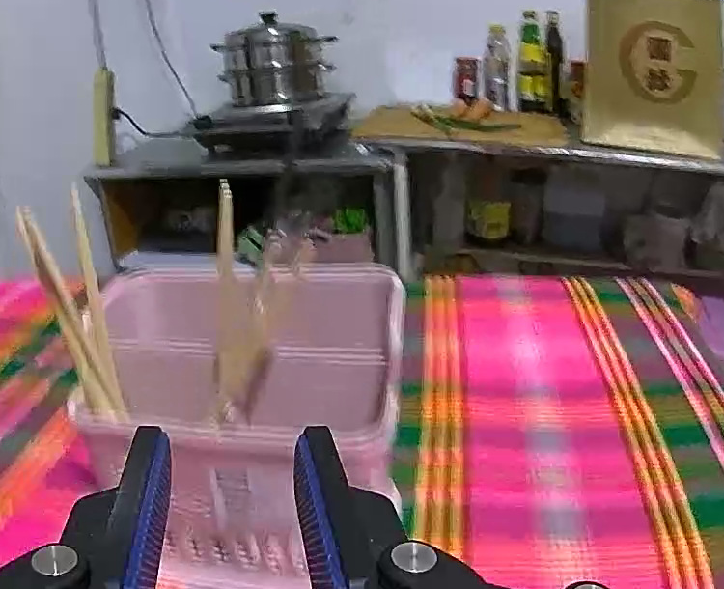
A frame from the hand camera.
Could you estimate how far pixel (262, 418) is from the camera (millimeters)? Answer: 278
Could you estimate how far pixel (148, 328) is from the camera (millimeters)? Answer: 307
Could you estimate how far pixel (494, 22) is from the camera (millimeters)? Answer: 1403
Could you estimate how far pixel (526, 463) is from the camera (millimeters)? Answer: 361
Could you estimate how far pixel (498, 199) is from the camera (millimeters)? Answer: 1468
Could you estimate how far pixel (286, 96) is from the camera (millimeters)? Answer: 1308
